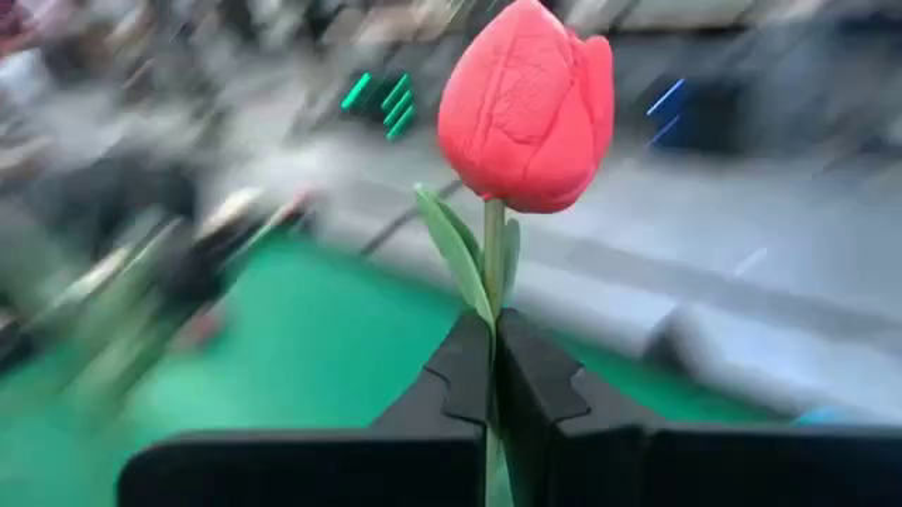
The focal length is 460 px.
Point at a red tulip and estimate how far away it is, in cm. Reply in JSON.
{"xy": [527, 97], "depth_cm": 9.8}
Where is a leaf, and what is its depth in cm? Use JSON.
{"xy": [446, 238], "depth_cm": 11.3}
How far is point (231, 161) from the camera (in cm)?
367.8
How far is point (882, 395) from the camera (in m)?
1.289
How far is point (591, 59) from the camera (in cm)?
9.9
